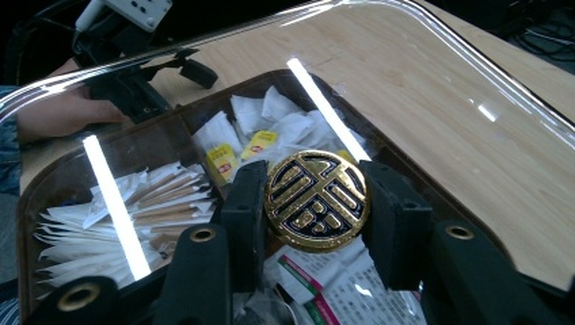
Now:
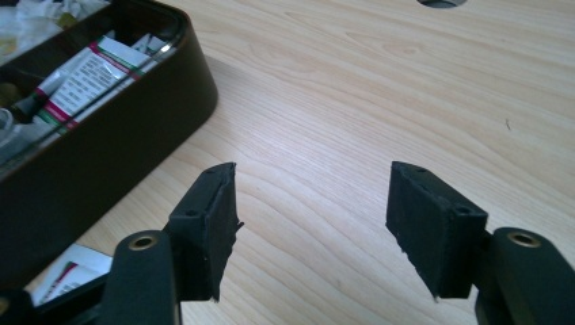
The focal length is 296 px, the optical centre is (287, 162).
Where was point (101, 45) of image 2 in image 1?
hidden
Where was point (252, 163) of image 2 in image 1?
out of view
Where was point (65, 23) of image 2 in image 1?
hidden
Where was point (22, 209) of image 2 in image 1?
out of view
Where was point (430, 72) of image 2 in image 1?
out of view
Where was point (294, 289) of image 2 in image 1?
out of view
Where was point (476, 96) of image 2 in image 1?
out of view
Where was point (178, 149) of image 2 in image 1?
out of view
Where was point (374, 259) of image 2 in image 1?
out of view
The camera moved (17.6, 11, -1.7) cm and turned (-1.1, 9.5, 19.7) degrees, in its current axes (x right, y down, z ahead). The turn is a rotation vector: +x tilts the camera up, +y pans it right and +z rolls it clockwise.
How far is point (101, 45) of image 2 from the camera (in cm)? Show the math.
Match in image 1: hidden, so can't triangulate
Estimated depth ≈ 20.9 cm
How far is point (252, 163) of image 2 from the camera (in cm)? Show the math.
Match in image 1: out of view, so can't triangulate
Estimated depth ≈ 20.7 cm
